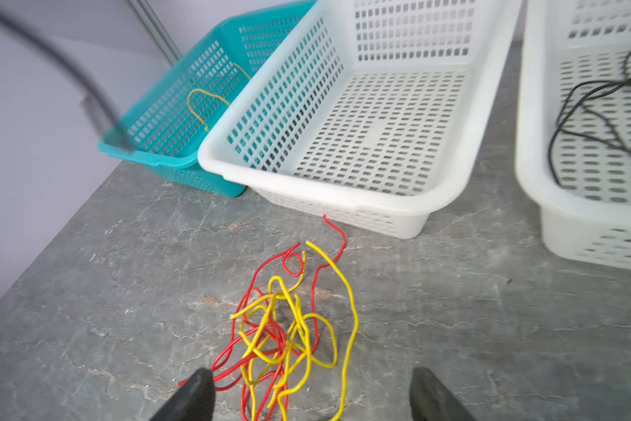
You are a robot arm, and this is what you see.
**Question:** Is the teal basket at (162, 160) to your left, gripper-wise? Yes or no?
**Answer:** yes

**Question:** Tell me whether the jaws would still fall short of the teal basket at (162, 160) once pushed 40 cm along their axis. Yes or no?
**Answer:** no

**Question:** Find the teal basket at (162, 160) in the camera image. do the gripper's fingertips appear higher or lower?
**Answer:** lower

